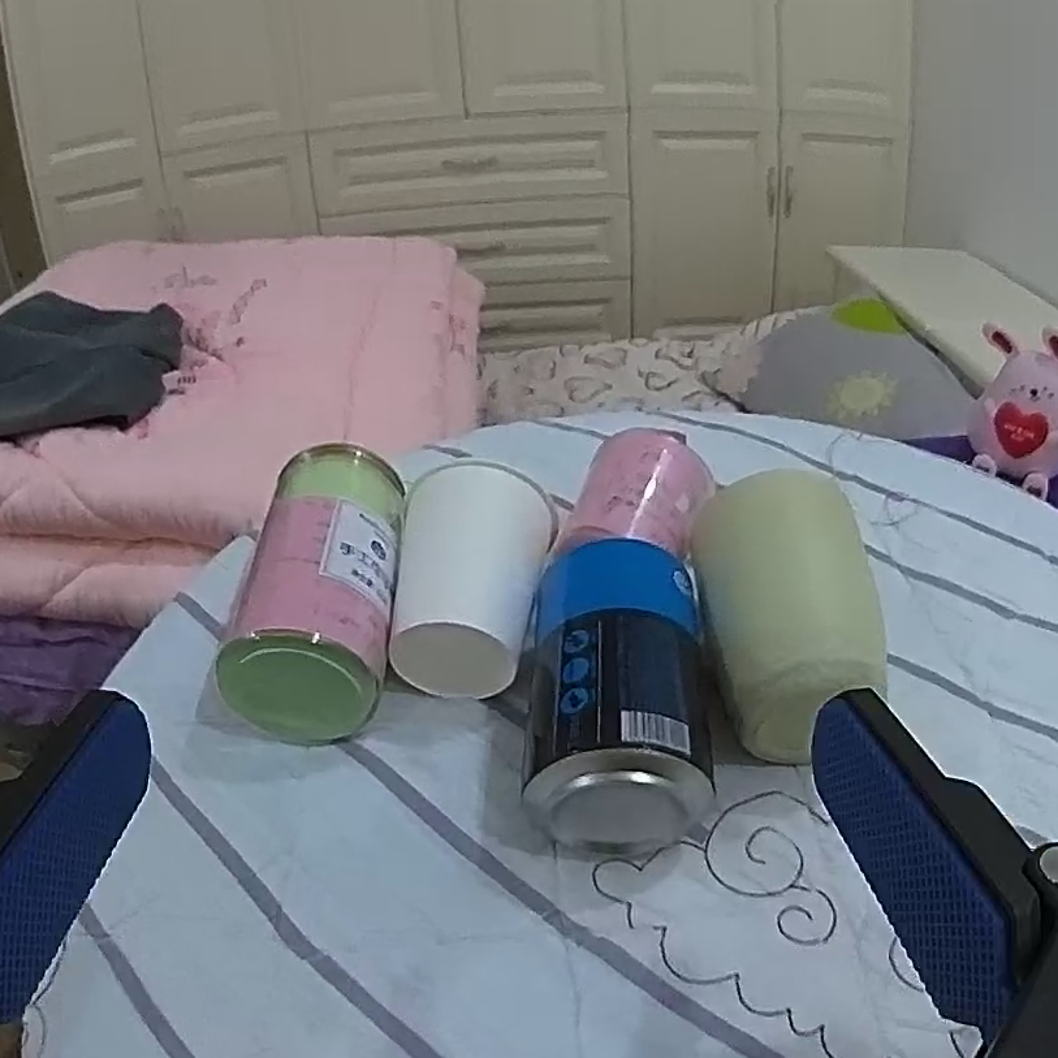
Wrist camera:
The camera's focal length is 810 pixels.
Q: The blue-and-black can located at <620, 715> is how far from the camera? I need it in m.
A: 0.246 m
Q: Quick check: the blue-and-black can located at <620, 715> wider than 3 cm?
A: yes
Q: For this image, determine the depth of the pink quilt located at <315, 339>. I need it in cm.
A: 112.7 cm
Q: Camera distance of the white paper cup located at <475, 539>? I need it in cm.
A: 33.6 cm
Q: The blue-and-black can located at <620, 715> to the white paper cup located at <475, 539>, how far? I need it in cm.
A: 11.2 cm
